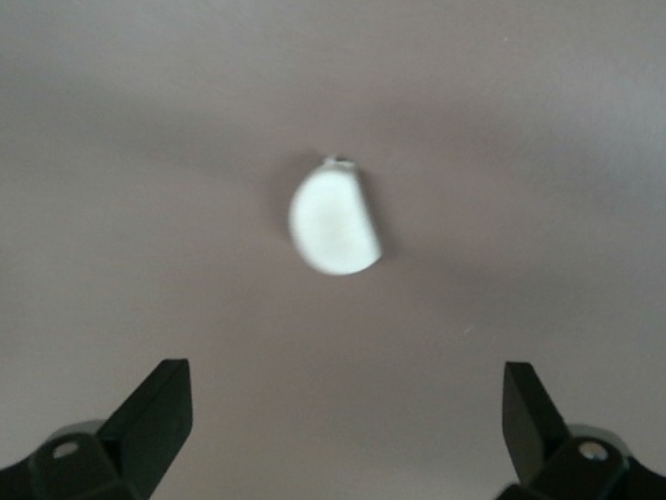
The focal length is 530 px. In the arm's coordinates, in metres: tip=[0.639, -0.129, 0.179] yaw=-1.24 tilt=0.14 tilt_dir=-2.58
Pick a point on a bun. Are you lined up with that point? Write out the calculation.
Bun: at (335, 222)
Going straight down, the gripper lands at: (353, 239)
Offset right in the image ~ -0.010 m
Offset up in the image ~ 0.011 m
Image right, in the arm's axes = (cos(yaw), sin(yaw)) = (cos(-1.24), sin(-1.24)) = (0.325, -0.946)
Image up, in the arm's axes = (-sin(yaw), cos(yaw)) = (0.946, 0.325)
Move = offset right * image right + offset up * image up = -0.010 * (0.325, -0.946) + 0.011 * (0.946, 0.325) = (0.007, 0.013) m
New position = tip + move = (0.639, -0.129) + (0.007, 0.013) = (0.646, -0.116) m
Distance to move = sqrt(0.007**2 + 0.013**2) = 0.015 m
Lined up (within 0.02 m)? 0.015 < 0.02, so yes
